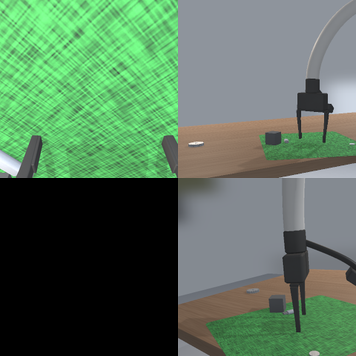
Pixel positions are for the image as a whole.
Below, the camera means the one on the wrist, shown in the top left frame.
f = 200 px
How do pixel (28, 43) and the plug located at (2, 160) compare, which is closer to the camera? Looks like pixel (28, 43).
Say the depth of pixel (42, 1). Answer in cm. 9.5 cm, roughly.
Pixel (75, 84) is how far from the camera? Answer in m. The depth is 0.123 m.
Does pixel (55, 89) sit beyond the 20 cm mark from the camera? no
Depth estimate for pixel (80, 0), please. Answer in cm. 9.4 cm or so.
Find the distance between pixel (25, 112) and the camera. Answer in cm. Roughly 13.9 cm from the viewpoint.
